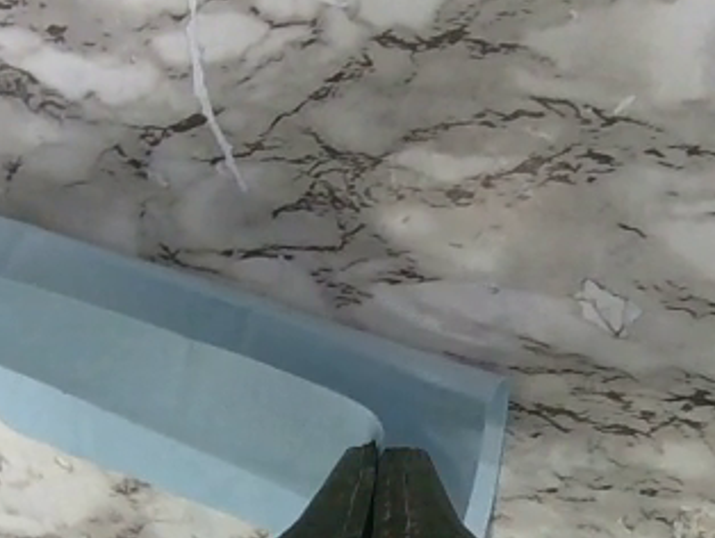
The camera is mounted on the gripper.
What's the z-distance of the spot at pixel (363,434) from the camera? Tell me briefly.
The depth is 15.2 centimeters.

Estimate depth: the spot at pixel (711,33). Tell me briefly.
12.9 centimeters from the camera.

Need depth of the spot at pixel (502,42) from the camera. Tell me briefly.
The depth is 14.3 centimeters.

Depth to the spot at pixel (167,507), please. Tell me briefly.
23.1 centimeters.

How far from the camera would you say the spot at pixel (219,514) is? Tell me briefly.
22.3 centimeters or so.

